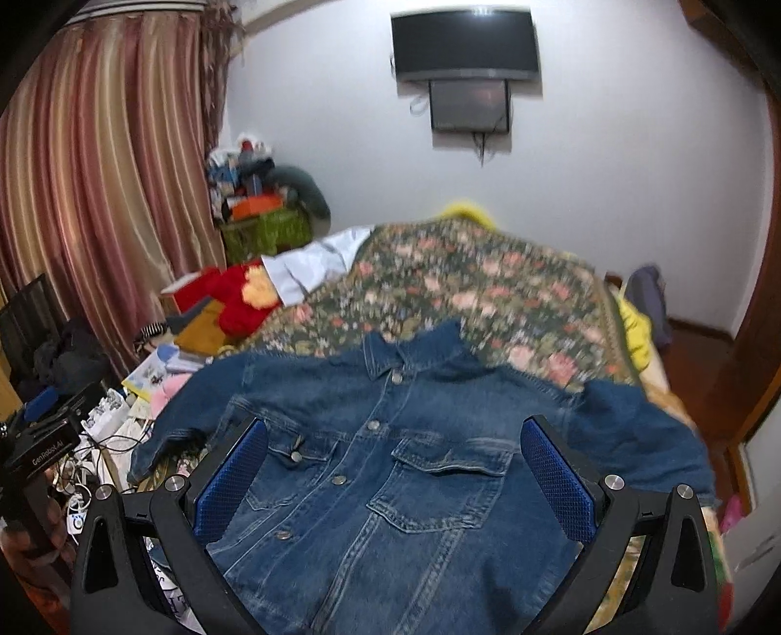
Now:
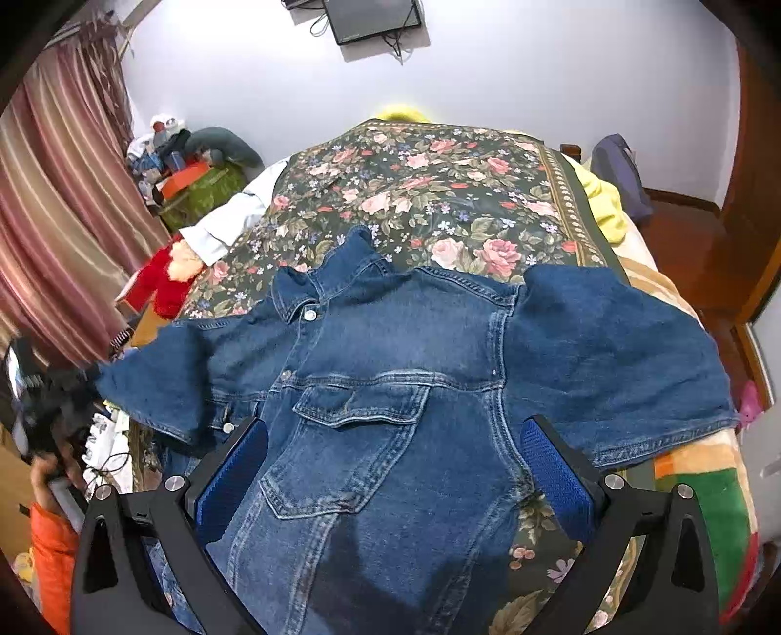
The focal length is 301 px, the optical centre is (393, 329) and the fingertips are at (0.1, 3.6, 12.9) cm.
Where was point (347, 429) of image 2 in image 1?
[445, 475]
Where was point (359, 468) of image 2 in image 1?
[468, 500]
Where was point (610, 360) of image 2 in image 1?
[635, 446]
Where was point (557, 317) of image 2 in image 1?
[603, 416]
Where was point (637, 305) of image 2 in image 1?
[653, 414]
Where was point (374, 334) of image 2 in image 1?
[461, 408]
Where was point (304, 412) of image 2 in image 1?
[403, 457]
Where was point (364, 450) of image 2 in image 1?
[465, 490]
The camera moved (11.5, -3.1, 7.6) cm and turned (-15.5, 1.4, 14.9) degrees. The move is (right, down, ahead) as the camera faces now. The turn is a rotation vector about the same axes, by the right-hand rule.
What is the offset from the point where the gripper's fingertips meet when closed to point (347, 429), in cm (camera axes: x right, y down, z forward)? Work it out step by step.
In image 1: (445, 475)
Lens distortion: too large to triangulate
Depth by eye ≈ 24.6 cm
Right of the camera ≈ -4.0 cm
Down from the camera ≈ 8.6 cm
Offset = (right, down, depth) - fingertips = (-4.0, 8.6, 24.6) - (0.1, 3.6, 12.9) = (-4.1, 5.0, 11.7) cm
Between the fingers? no
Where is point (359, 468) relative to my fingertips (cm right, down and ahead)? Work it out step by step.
In image 1: (468, 500)
Lens distortion: too large to triangulate
Depth by eye ≈ 19.3 cm
Right of the camera ≈ -2.4 cm
Down from the camera ≈ 9.7 cm
Offset = (right, down, depth) - fingertips = (-2.4, 9.7, 19.3) - (0.1, 3.6, 12.9) = (-2.5, 6.1, 6.4) cm
Between the fingers? no
